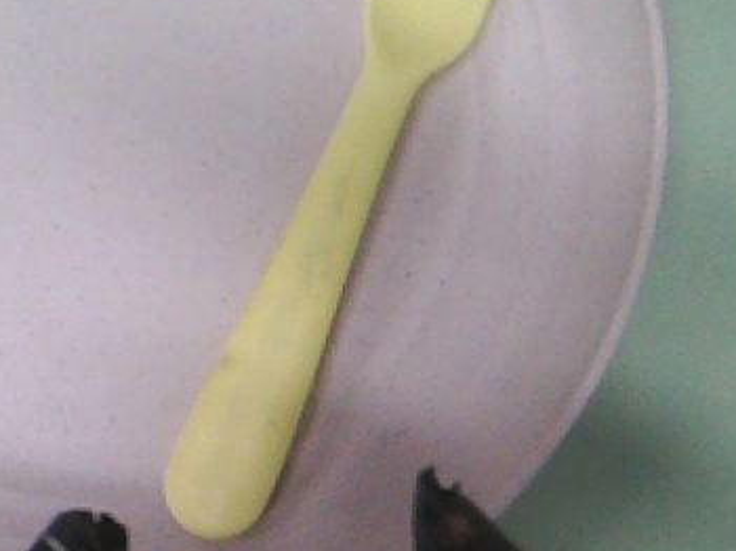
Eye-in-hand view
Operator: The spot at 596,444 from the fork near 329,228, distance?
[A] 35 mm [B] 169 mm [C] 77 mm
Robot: C
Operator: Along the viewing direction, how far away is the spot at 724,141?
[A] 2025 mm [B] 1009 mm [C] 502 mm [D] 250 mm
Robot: D
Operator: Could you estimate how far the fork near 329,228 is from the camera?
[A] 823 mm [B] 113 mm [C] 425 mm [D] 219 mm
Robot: D
